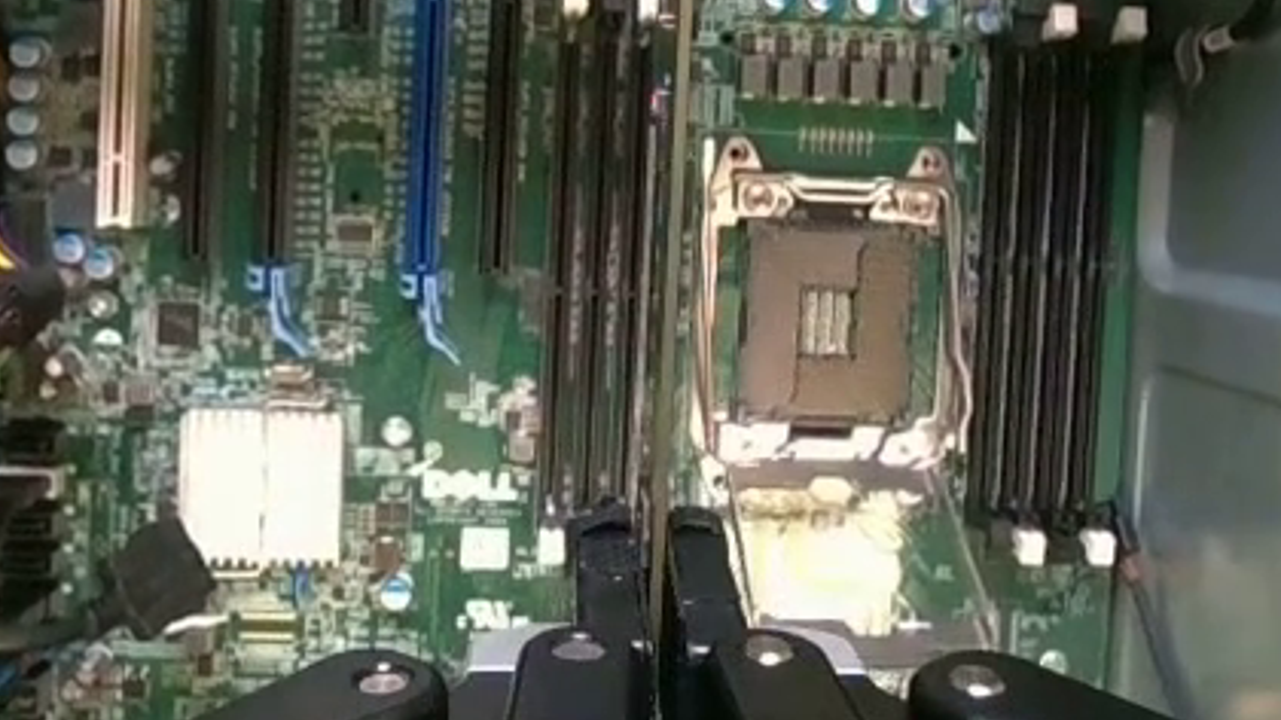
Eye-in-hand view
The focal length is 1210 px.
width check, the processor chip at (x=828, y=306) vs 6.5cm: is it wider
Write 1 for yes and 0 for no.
0
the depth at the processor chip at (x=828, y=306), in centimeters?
34.2cm
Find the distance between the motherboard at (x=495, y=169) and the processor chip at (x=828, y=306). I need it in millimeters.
102mm
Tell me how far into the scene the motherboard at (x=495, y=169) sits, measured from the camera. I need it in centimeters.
33.3cm
